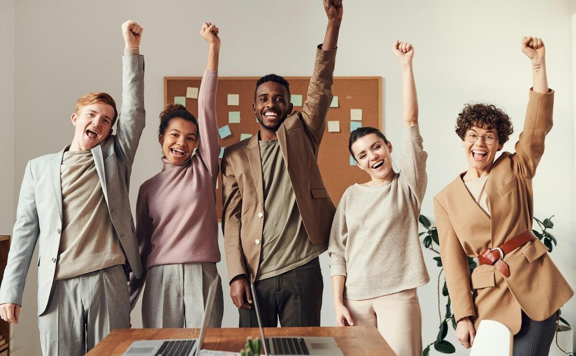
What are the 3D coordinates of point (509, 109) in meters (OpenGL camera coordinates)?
(1.57, 0.48, -3.50)

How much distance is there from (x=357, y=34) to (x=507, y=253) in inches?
84.1

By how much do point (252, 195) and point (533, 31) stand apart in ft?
8.41

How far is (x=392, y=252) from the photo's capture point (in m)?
1.88

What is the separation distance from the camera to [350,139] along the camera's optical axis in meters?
2.10

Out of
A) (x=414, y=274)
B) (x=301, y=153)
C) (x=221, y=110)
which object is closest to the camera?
(x=414, y=274)

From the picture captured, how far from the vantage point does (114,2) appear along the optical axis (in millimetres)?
3477

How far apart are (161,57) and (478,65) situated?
225 centimetres

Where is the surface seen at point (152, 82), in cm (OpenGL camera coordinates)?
(-95, 67, -345)

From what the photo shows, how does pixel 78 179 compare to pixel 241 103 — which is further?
pixel 241 103

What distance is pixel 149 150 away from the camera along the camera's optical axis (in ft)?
11.4

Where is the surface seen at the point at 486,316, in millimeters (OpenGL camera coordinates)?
(741, -518, -1841)

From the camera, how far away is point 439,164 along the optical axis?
3.51 meters

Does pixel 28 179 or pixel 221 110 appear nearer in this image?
pixel 28 179

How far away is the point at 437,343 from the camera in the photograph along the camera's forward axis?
3074 mm

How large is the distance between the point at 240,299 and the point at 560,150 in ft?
8.63

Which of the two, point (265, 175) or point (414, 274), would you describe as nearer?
point (414, 274)

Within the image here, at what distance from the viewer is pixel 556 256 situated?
3.42 m

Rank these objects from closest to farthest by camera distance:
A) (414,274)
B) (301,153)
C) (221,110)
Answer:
(414,274), (301,153), (221,110)

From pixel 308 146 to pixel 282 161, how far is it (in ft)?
0.45

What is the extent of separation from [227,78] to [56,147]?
130 centimetres

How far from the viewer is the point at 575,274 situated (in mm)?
3383

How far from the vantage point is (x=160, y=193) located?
216 centimetres
